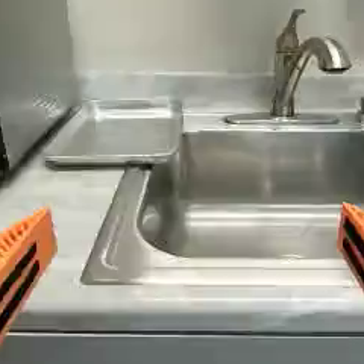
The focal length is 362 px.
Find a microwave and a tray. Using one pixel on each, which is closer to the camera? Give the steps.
Microwave: at (20, 43), depth ≈ 58.7 cm
Tray: at (114, 132), depth ≈ 80.5 cm
Depths: 58.7 < 80.5
Answer: microwave
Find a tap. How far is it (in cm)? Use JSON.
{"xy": [291, 76], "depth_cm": 75.0}
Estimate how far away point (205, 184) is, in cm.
82.2
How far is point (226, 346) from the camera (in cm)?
38.2
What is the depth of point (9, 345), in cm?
38.1
